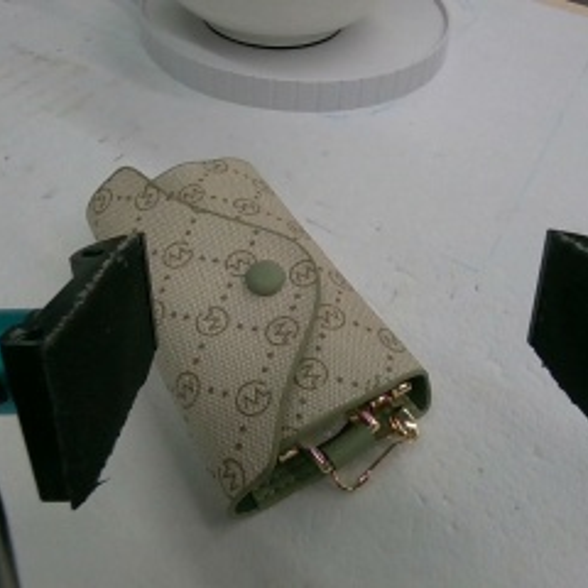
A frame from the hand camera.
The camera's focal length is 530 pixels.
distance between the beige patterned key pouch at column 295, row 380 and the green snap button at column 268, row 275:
0.027 m
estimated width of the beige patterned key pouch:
0.053 m
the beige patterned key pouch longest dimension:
0.109 m
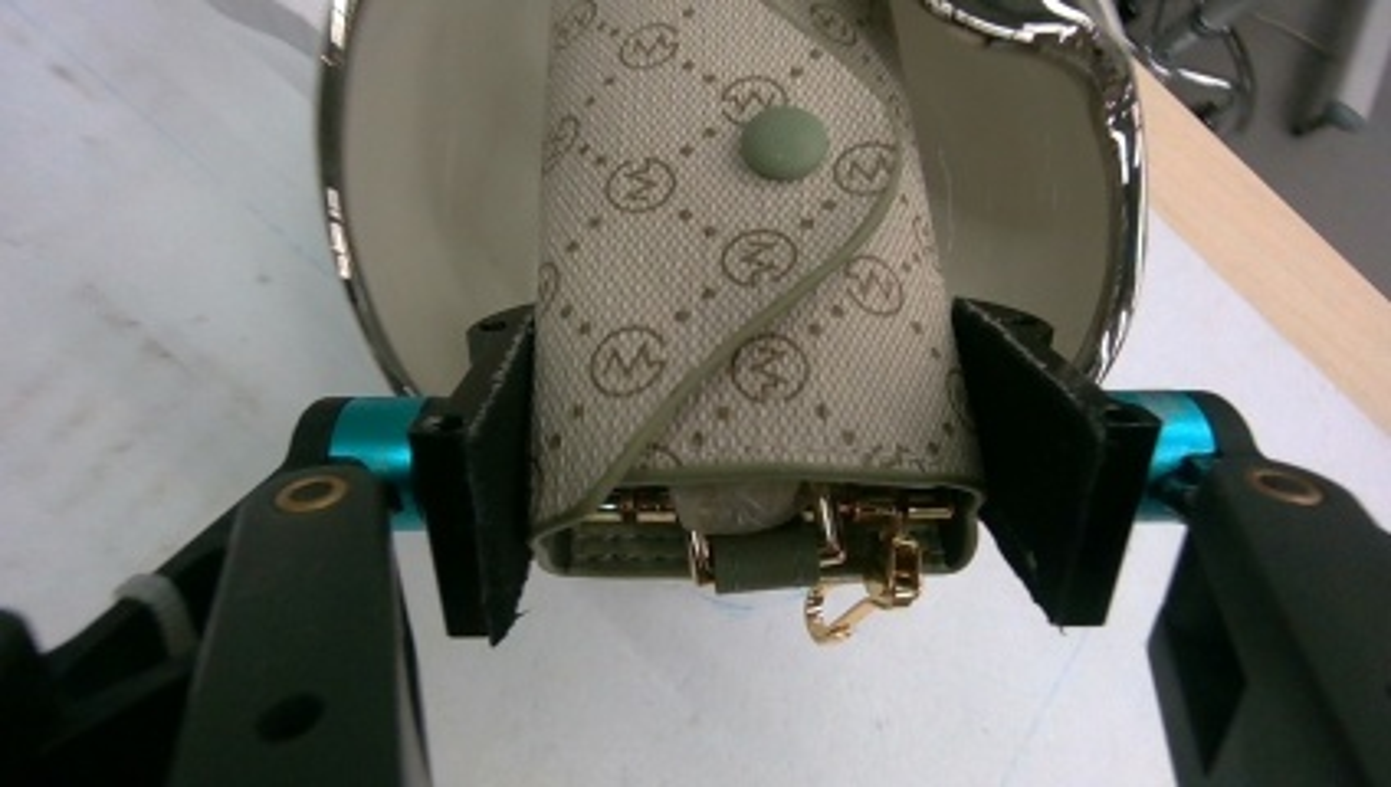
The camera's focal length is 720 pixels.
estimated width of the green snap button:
0.012 m
